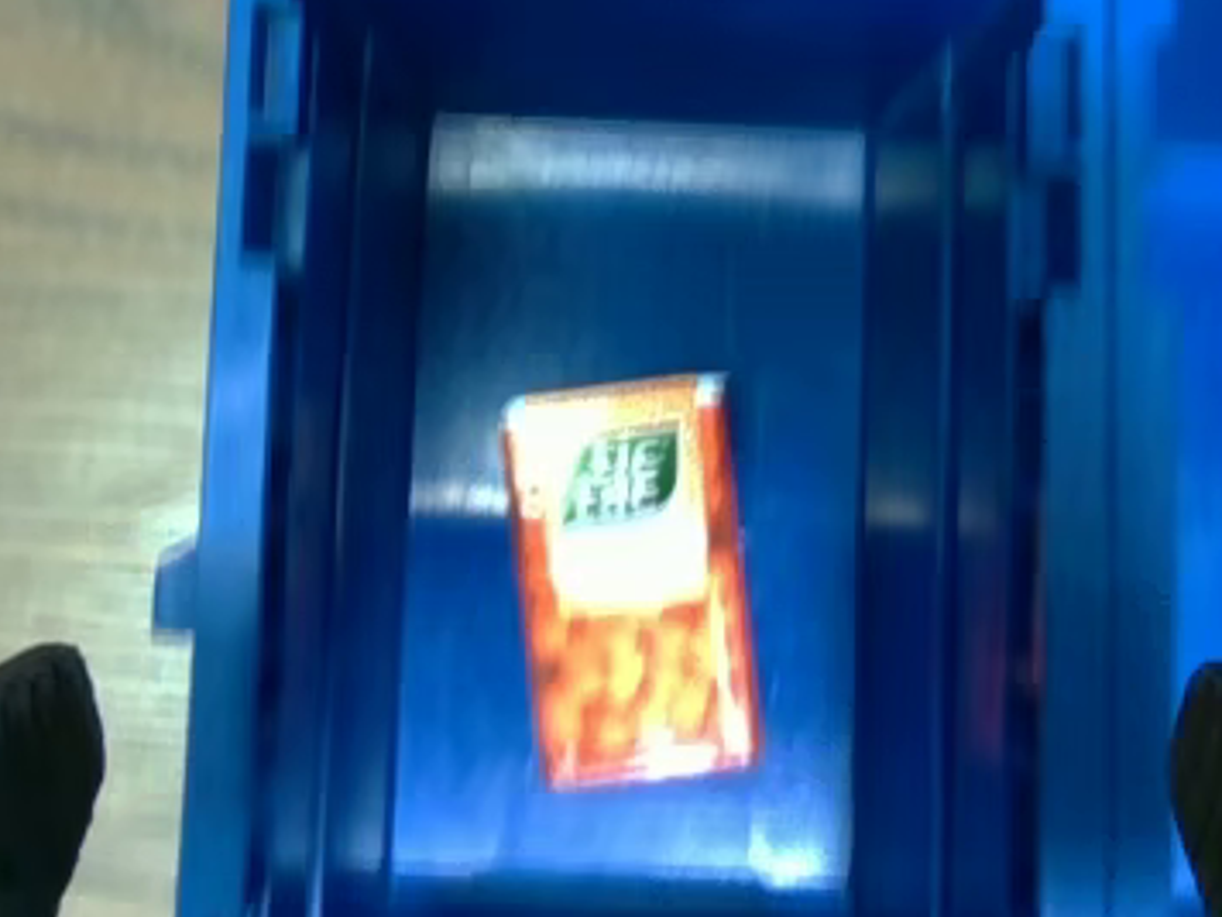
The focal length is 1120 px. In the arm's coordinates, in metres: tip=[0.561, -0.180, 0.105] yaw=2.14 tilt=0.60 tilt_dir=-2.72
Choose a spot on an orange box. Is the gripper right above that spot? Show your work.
Orange box: at (633, 578)
Where the gripper would land: (594, 609)
Error right in the picture ≈ 0.006 m
Error up in the picture ≈ 0.004 m
Picture right, in the arm's axes = (cos(yaw), sin(yaw)) = (cos(2.14), sin(2.14)) = (-0.539, 0.842)
Picture up, in the arm's axes = (-sin(yaw), cos(yaw)) = (-0.842, -0.539)
Move = error right × picture right + error up × picture up = 0.006 × (-0.539, 0.842) + 0.004 × (-0.842, -0.539) = (-0.007, 0.003) m
Target = tip + move = (0.561, -0.180) + (-0.007, 0.003) = (0.554, -0.177) m
Distance to move = √((-0.007)² + 0.003²) = 0.008 m
Lined up (within 0.02 m)? 0.008 < 0.02, so yes
